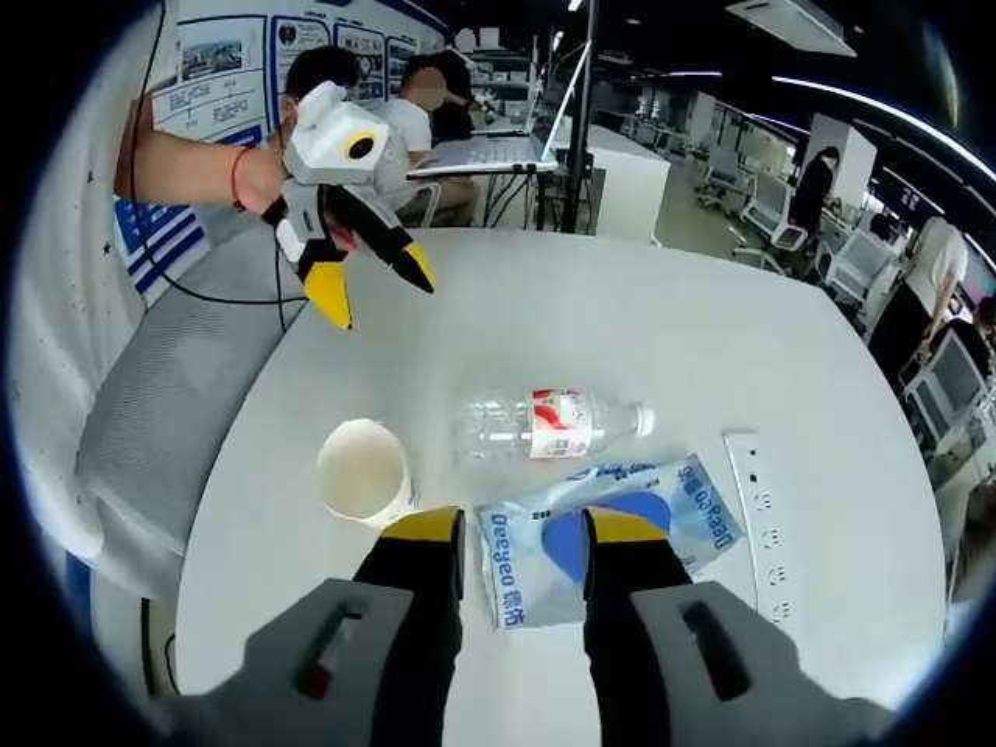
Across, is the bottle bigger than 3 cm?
Yes
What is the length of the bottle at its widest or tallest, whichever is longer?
18.4 cm
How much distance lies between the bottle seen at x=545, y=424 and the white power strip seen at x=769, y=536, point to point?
26.6 cm
